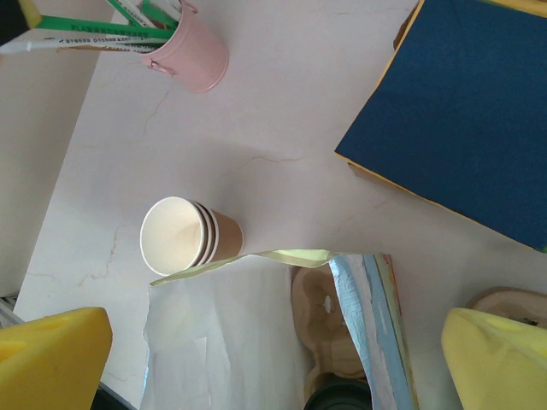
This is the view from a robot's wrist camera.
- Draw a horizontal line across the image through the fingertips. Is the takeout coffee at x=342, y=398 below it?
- Yes.
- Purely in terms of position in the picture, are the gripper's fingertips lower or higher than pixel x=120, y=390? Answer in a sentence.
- The gripper's fingertips are higher in the picture.
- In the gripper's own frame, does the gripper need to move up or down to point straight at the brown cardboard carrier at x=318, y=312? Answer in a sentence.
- In the gripper's own frame, the vertical direction toward the brown cardboard carrier at x=318, y=312 is down.
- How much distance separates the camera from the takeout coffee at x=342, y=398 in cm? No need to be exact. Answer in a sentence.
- Looking through the camera, the takeout coffee at x=342, y=398 is about 28 cm away.
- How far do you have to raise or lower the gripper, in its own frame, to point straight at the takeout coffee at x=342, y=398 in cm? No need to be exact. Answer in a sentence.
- For the arm to point straight at the takeout coffee at x=342, y=398, its up/down shift in the gripper's own frame is 20 cm down.
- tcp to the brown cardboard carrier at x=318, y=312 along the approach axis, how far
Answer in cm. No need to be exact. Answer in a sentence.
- Along the tool axis, the brown cardboard carrier at x=318, y=312 sits beyond the tool tip by 23 cm.
